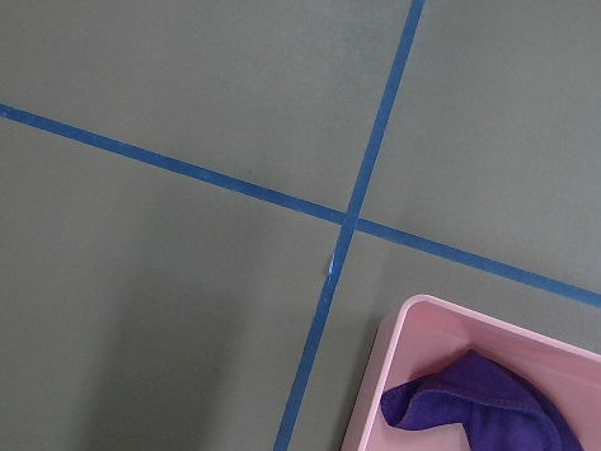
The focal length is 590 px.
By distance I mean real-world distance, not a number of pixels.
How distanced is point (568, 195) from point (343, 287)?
19.4cm

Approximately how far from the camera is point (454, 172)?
0.470 meters

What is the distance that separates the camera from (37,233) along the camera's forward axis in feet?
1.464

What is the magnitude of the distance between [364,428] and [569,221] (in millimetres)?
247

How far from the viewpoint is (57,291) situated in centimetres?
44.0

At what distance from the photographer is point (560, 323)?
0.456 metres

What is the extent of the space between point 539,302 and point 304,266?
18.2 centimetres

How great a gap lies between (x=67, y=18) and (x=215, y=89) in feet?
0.448

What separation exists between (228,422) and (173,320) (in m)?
0.084

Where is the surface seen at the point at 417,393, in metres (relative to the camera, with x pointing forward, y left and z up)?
(0.414, -0.081, -0.116)

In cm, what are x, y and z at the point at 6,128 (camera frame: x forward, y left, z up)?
(45.8, 23.3, 7.7)

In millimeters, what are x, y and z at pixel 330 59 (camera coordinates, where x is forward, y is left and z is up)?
(479, -25, 137)

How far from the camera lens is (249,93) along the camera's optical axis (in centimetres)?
47.2

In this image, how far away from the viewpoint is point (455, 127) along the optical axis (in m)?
0.475

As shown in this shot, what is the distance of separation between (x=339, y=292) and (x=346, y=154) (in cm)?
11.0

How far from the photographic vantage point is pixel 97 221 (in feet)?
1.476

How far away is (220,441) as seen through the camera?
431 millimetres

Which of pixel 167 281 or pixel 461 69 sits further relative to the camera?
pixel 461 69

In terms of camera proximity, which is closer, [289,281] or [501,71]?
[289,281]

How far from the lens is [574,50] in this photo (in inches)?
19.32
